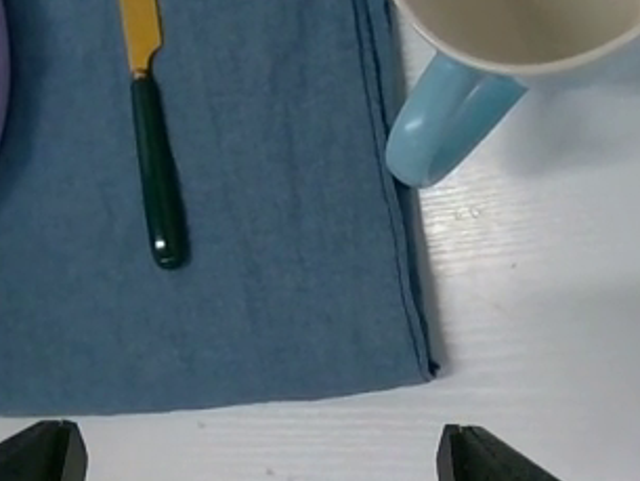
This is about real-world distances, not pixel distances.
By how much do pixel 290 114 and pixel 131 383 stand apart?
143mm

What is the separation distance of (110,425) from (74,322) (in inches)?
2.05

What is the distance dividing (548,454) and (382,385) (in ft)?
0.221

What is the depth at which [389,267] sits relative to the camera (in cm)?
31.7

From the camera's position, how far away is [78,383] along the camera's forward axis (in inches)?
15.18

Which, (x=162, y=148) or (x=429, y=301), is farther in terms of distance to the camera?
(x=162, y=148)

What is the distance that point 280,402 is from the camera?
0.348 m

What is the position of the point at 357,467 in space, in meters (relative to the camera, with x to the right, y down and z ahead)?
(0.016, 0.094, 0.335)

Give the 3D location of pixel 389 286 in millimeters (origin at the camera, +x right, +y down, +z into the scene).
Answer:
(26, 18, 317)

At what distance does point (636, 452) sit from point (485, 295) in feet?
0.256

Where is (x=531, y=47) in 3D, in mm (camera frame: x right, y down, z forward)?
(71, -64, 289)

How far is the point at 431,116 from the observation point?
22.3 centimetres

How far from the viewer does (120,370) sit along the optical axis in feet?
1.232

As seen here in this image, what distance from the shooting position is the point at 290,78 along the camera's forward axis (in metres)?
0.333

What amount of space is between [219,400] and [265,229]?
0.258 feet

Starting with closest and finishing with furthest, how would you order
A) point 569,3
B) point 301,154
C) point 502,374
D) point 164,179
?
point 569,3 → point 502,374 → point 301,154 → point 164,179

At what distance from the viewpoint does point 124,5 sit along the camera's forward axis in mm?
362

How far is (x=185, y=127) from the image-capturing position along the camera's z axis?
0.355 meters

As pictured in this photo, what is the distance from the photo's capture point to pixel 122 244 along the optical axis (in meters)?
0.371

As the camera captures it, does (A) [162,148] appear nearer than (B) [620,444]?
No

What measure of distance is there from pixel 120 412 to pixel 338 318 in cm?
12.3

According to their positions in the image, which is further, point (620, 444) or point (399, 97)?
point (399, 97)

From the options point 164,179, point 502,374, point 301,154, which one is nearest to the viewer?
point 502,374
